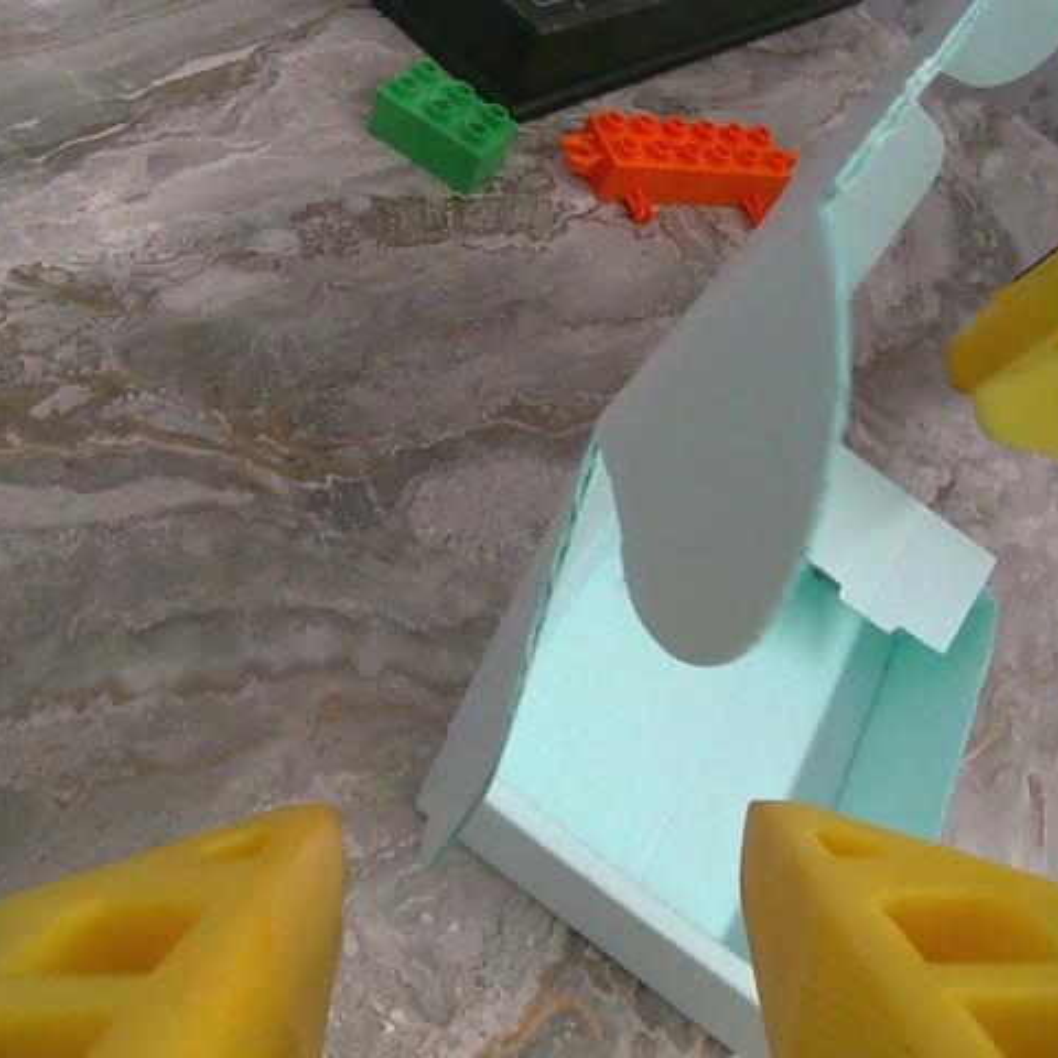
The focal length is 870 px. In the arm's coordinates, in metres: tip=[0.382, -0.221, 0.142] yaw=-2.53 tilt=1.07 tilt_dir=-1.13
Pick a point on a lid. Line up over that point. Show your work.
Lid: pixel (739, 441)
Going straight down, the gripper lands at: (374, 985)
Offset right in the image ≈ 0.005 m
Offset up in the image ≈ 0.027 m
Image right, in the arm's axes = (cos(yaw), sin(yaw)) = (cos(-2.53), sin(-2.53)) = (-0.819, -0.574)
Image up, in the arm's axes = (-sin(yaw), cos(yaw)) = (0.574, -0.819)
Move = offset right × image right + offset up × image up = 0.005 × (-0.819, -0.574) + 0.027 × (0.574, -0.819) = (0.011, -0.025) m
Target = tip + move = (0.382, -0.221) + (0.011, -0.025) = (0.393, -0.246) m
Length of the move = √(0.011² + (-0.025)²) = 0.027 m
Lined up before the move (within 0.02 m)? 0.027 ≥ 0.02, so no
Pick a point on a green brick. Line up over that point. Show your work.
Green brick: pixel (441, 122)
Going straight down, the gripper lands at: (374, 985)
Offset right in the image ≈ -0.010 m (as if seen from straight overhead; perspective puts the point's pixel right of the landing spot)
Offset up in the image ≈ 0.287 m
Image right, in the arm's axes = (cos(yaw), sin(yaw)) = (cos(-2.53), sin(-2.53)) = (-0.819, -0.574)
Image up, in the arm's axes = (-sin(yaw), cos(yaw)) = (0.574, -0.819)
Move = offset right × image right + offset up × image up = -0.010 × (-0.819, -0.574) + 0.287 × (0.574, -0.819) = (0.173, -0.229) m
Target = tip + move = (0.382, -0.221) + (0.173, -0.229) = (0.555, -0.450) m
Length of the move = √(0.173² + (-0.229)²) = 0.287 m
Lined up before the move (within 0.02 m)? 0.287 ≥ 0.02, so no
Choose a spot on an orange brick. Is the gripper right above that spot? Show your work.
Orange brick: pixel (684, 162)
Going straight down, the gripper lands at: (374, 985)
Offset right in the image ≈ 0.093 m
Offset up in the image ≈ 0.314 m
Image right, in the arm's axes = (cos(yaw), sin(yaw)) = (cos(-2.53), sin(-2.53)) = (-0.819, -0.574)
Image up, in the arm's axes = (-sin(yaw), cos(yaw)) = (0.574, -0.819)
Move = offset right × image right + offset up × image up = 0.093 × (-0.819, -0.574) + 0.314 × (0.574, -0.819) = (0.104, -0.311) m
Target = tip + move = (0.382, -0.221) + (0.104, -0.311) = (0.486, -0.532) m
Length of the move = √(0.104² + (-0.311)²) = 0.328 m
Lined up (within 0.02 m)? 0.328 ≥ 0.02, so no
